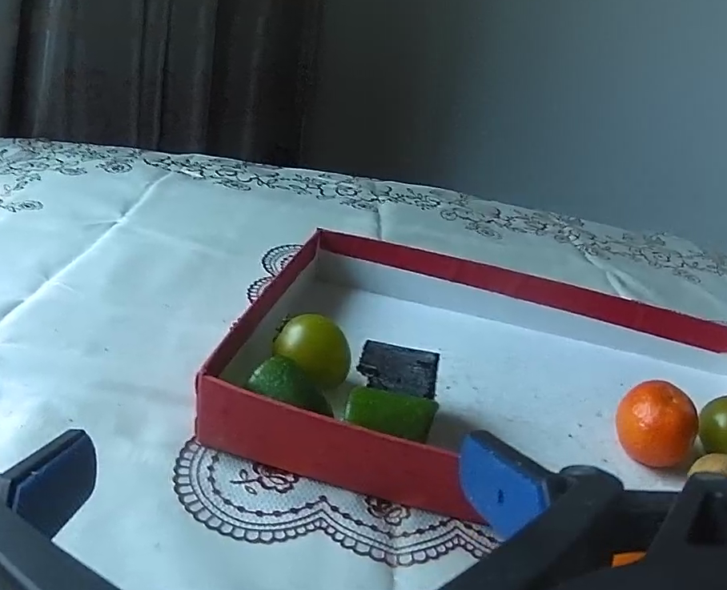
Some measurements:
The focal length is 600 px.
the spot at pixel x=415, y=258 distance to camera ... 38.0 centimeters
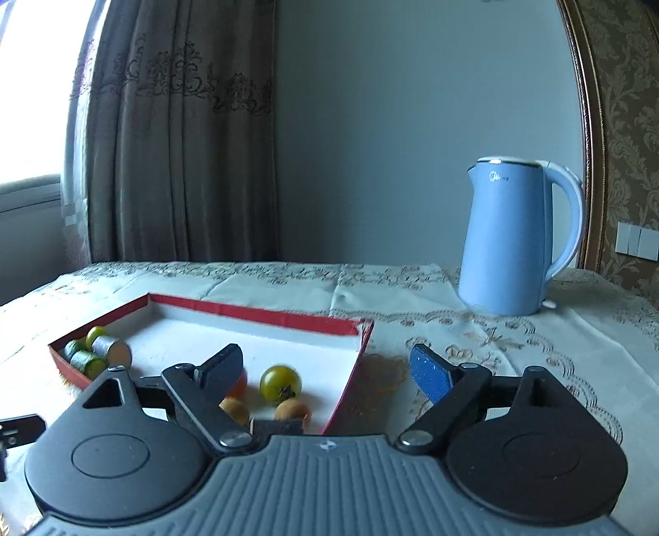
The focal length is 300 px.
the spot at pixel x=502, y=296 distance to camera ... 40.3 centimeters
